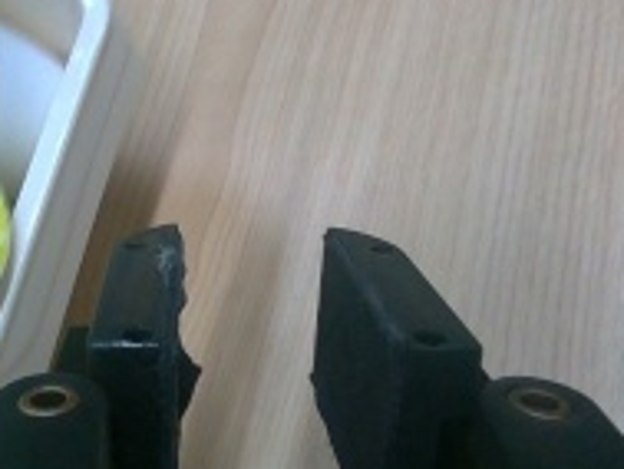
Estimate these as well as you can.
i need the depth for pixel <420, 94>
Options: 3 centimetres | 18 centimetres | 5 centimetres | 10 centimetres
18 centimetres
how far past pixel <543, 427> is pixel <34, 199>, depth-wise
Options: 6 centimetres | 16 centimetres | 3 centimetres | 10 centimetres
6 centimetres
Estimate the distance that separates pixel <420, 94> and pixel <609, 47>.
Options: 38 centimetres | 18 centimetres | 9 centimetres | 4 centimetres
4 centimetres
